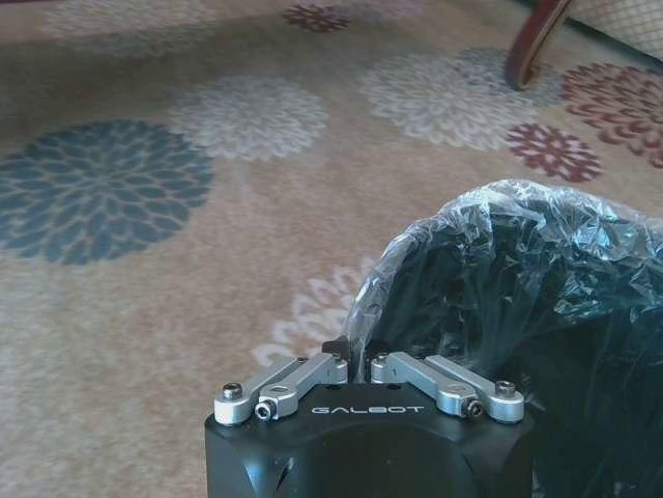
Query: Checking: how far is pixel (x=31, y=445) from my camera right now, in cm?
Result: About 44.6 cm.
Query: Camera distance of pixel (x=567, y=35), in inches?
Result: About 54.6 in.
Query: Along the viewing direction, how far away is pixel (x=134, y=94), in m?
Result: About 0.895 m.
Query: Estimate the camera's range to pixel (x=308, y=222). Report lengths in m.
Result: About 0.704 m.
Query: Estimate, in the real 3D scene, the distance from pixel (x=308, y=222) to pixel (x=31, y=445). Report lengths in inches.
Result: About 18.4 in.
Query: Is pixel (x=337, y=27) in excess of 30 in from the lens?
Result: Yes.
